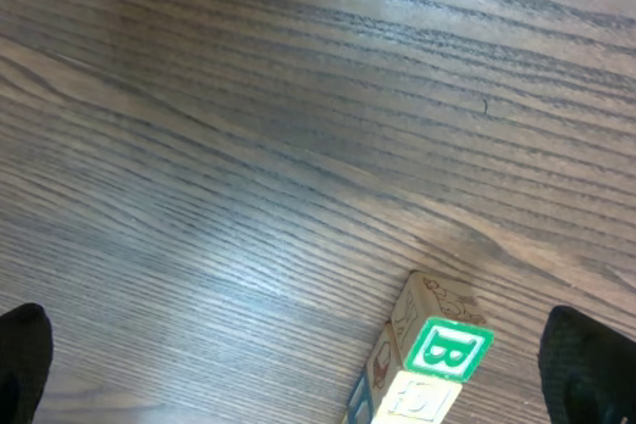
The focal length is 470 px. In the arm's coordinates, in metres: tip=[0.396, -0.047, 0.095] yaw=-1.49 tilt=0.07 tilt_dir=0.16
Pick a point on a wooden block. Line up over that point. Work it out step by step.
Wooden block: at (441, 339)
Spot straight below the gripper: (288, 155)
Offset right in the image: about 0.063 m
Offset up in the image: about -0.067 m
Image right, in the arm's axes = (cos(yaw), sin(yaw)) = (cos(-1.49), sin(-1.49)) = (0.081, -0.997)
Image up, in the arm's axes = (-sin(yaw), cos(yaw)) = (0.997, 0.081)
Move = offset right * image right + offset up * image up = 0.063 * (0.081, -0.997) + (-0.067) * (0.997, 0.081) = (-0.062, -0.068) m
Target = tip + move = (0.396, -0.047) + (-0.062, -0.068) = (0.334, -0.115) m
Length of the move = sqrt((-0.062)^2 + (-0.068)^2) = 0.092 m
Lined up before the move (within 0.02 m)? 0.092 >= 0.02, so no
